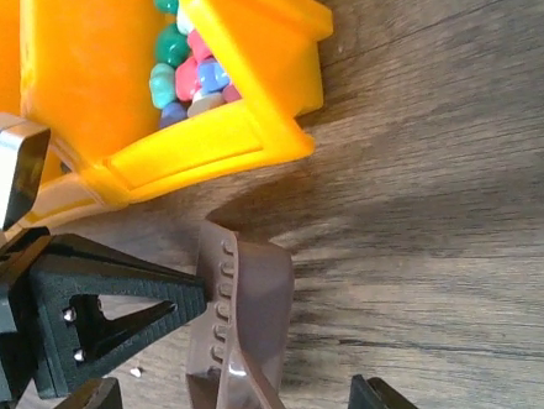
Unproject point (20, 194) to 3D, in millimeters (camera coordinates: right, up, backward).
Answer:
(-107, 4, -195)

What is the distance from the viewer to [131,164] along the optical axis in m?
0.223

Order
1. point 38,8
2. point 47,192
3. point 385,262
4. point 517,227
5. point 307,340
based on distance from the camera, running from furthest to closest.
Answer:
point 47,192 → point 38,8 → point 307,340 → point 385,262 → point 517,227

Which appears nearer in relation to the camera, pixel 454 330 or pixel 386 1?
pixel 454 330

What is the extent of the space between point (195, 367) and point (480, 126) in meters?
0.160

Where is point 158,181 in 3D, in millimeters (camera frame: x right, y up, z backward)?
(-53, 11, -221)

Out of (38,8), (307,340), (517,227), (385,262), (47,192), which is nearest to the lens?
(517,227)

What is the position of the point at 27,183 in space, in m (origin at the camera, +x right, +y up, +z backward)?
(-0.106, 0.009, -0.201)

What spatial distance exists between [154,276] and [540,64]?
0.169 meters

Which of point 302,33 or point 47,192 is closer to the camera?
point 302,33

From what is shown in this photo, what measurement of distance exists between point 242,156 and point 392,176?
57 mm

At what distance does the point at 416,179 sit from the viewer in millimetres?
177

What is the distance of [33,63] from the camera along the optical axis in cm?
21.8

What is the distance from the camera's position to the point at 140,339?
0.220 meters

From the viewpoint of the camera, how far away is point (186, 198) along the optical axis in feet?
0.856

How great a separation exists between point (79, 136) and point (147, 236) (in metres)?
0.080

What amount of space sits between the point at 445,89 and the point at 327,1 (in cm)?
6.8

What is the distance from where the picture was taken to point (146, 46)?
0.264 m

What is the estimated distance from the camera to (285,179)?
217mm

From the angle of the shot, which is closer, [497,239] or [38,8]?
[497,239]

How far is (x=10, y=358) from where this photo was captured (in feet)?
0.613

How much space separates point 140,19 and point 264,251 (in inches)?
6.40

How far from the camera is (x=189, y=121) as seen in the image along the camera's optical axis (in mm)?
192
